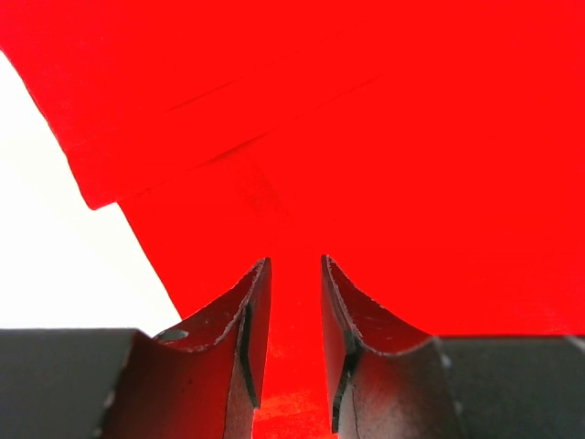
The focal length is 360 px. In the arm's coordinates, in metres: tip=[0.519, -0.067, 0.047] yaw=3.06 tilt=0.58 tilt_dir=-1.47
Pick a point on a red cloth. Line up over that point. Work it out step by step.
Red cloth: at (400, 141)
Where the gripper would land: (300, 241)
Error right in the picture ~ 0.044 m
Error up in the picture ~ 0.049 m
Picture right, in the arm's axes = (cos(yaw), sin(yaw)) = (cos(3.06), sin(3.06)) = (-0.997, 0.082)
Picture up, in the arm's axes = (-sin(yaw), cos(yaw)) = (-0.082, -0.997)
Move = error right * picture right + error up * picture up = 0.044 * (-0.997, 0.082) + 0.049 * (-0.082, -0.997) = (-0.048, -0.045) m
Goal = tip + move = (0.519, -0.067) + (-0.048, -0.045) = (0.471, -0.112) m
Length of the move = sqrt((-0.048)**2 + (-0.045)**2) = 0.066 m
Lined up before moving (within 0.02 m)? 0.066 >= 0.02, so no
